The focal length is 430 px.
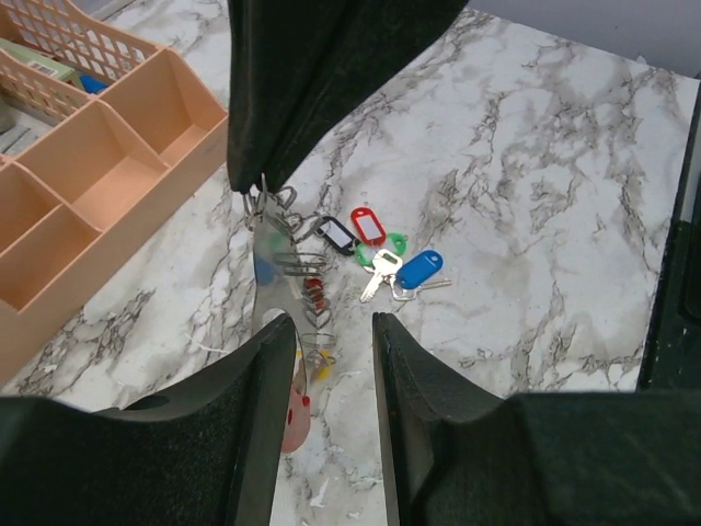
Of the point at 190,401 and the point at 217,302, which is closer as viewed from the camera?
the point at 190,401

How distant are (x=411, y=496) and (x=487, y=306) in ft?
1.01

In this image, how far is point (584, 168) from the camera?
0.45 metres

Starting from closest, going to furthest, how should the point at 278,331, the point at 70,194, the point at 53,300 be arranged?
the point at 278,331
the point at 53,300
the point at 70,194

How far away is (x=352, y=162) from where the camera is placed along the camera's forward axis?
17.20 inches

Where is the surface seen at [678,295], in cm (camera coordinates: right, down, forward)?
(28.4, 2.3, 37.2)

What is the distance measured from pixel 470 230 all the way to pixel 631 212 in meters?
0.17

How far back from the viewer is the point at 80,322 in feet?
1.12

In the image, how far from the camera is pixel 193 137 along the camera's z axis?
0.44m

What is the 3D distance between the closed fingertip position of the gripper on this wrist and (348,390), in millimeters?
186

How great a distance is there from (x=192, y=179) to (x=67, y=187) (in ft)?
0.33

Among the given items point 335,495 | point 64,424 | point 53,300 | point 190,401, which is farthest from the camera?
point 53,300

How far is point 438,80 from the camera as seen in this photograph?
50.9 centimetres

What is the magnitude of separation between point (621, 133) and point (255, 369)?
527mm

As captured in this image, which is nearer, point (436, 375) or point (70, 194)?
point (436, 375)

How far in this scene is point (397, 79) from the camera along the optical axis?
0.51 metres

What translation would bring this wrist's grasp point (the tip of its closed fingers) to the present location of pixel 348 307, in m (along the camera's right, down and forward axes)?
(0.003, 0.013, 0.206)

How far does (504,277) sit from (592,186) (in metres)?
0.15

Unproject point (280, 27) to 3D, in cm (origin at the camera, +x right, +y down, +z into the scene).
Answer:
(-1.6, -5.1, 9.1)

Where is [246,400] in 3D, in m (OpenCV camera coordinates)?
(-0.020, 0.025, 0.081)

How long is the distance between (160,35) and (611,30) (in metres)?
0.59

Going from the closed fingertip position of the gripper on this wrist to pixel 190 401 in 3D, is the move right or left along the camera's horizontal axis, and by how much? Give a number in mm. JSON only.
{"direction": "left", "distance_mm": 21}

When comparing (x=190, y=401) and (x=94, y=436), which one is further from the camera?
(x=190, y=401)

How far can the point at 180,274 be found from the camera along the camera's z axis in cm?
36.5

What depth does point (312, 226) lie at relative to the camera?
39.4 cm

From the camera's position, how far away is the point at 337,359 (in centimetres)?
33.2

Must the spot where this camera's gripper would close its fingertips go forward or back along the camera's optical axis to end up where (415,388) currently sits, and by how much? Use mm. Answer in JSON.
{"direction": "back", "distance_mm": 68}
